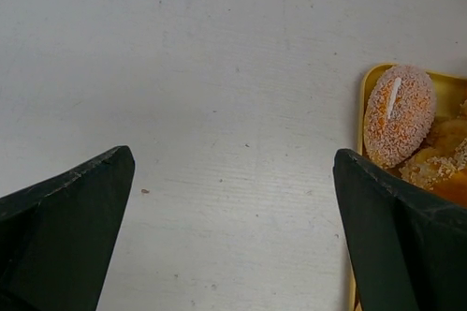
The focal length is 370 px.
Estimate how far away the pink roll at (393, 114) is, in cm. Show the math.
Actual span ≈ 6.1 cm
Edge pixels: (367, 104), (428, 129)
Apparent span = √((428 - 367)² + (129 - 104)²) = 66 px
Depth = focal length × actual span / apparent span = 370 × 6.1 / 66 = 34.2 cm
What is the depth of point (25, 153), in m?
0.34
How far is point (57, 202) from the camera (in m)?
0.09
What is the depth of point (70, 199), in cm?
9.6
